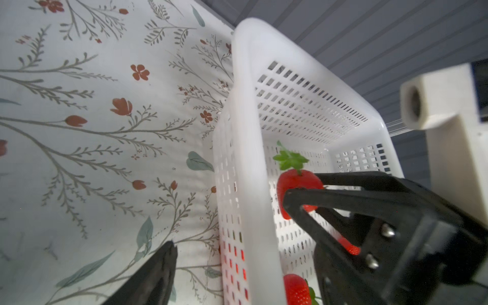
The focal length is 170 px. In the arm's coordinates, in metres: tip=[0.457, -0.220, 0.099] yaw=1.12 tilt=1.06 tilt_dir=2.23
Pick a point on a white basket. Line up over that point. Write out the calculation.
White basket: pixel (290, 103)
Going straight down, the gripper lands at: (244, 249)
Offset right in the image: about 0.079 m
Offset up in the image: about 0.140 m
Image right, in the arm's axes = (cos(yaw), sin(yaw)) = (cos(1.12), sin(1.12)) = (0.436, 0.900)
Image up, in the arm's axes = (-sin(yaw), cos(yaw)) = (-0.900, 0.436)
Move = offset right * image right + offset up * image up = 0.079 * (0.436, 0.900) + 0.140 * (-0.900, 0.436) = (-0.092, 0.132) m
New position = tip + move = (0.457, -0.220) + (-0.092, 0.132) = (0.365, -0.088) m
Distance to move = sqrt((-0.092)^2 + 0.132^2) = 0.161 m
Lined up already (within 0.02 m)? 0.161 >= 0.02, so no
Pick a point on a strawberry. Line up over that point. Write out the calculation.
Strawberry: pixel (297, 290)
Going straight down, the gripper lands at: (244, 249)
Offset right in the image: about 0.098 m
Offset up in the image: about -0.039 m
Image right, in the arm's axes = (cos(yaw), sin(yaw)) = (cos(1.12), sin(1.12)) = (0.436, 0.900)
Image up, in the arm's axes = (-sin(yaw), cos(yaw)) = (-0.900, 0.436)
Move = offset right * image right + offset up * image up = 0.098 * (0.436, 0.900) + (-0.039) * (-0.900, 0.436) = (0.078, 0.071) m
New position = tip + move = (0.457, -0.220) + (0.078, 0.071) = (0.535, -0.149) m
Distance to move = sqrt(0.078^2 + 0.071^2) = 0.105 m
Lined up already (within 0.02 m)? 0.105 >= 0.02, so no
